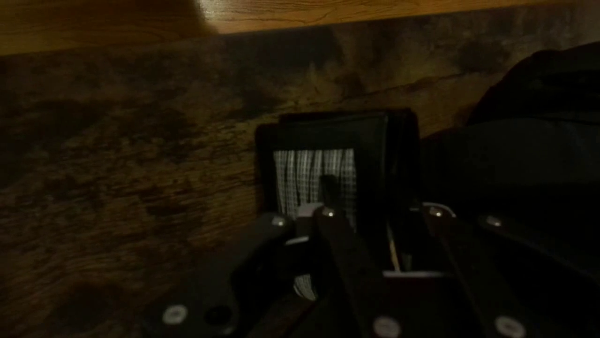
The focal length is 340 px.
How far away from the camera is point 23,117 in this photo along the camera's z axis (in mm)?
163

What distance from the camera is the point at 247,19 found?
215 mm

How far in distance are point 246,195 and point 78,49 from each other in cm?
11.6

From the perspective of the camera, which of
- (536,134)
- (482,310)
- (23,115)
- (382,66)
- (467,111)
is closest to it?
(482,310)

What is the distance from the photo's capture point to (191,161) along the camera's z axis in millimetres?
198

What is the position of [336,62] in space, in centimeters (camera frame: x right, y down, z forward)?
(2.4, -7.3, 23.5)

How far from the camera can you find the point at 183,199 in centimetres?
19.8

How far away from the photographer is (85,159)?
175mm

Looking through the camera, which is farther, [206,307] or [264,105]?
[264,105]

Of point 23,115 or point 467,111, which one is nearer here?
point 23,115

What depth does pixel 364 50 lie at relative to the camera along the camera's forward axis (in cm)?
24.5

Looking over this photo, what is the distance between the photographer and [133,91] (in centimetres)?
18.2

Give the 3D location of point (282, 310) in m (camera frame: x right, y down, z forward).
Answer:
(-0.013, 0.095, 0.232)

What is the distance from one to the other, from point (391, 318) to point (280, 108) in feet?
0.543

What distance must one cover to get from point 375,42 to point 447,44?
7.3 cm

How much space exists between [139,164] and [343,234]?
0.428ft

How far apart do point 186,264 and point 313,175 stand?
0.315 feet

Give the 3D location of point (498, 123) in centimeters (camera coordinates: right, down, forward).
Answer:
(12.3, -2.9, 21.4)

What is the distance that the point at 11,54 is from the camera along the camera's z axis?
16.0cm

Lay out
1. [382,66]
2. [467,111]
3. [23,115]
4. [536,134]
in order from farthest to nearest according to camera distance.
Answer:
1. [467,111]
2. [382,66]
3. [536,134]
4. [23,115]

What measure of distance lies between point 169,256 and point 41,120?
0.094m

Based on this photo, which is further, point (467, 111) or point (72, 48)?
point (467, 111)

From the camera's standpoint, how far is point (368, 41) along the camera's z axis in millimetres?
246
